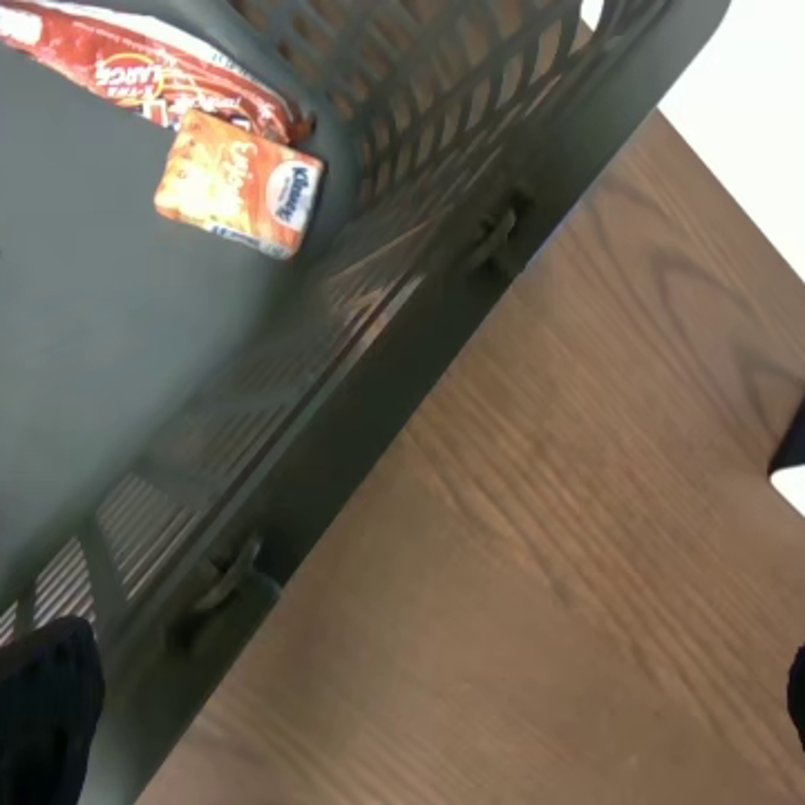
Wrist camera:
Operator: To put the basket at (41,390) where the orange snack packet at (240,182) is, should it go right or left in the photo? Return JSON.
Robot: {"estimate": "right"}
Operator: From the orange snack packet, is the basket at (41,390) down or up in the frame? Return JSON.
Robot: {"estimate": "down"}
